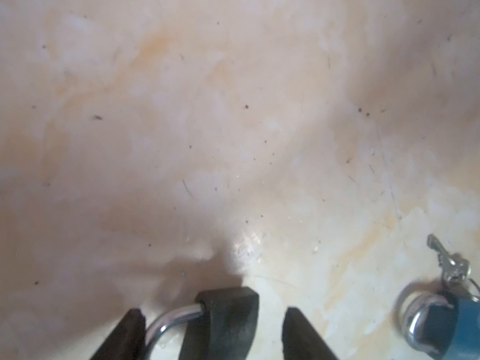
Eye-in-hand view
**Question:** What lateral offset do the fingertips have to make up to be aligned with the black padlock located at x=223, y=333?
**Answer:** 4 mm right

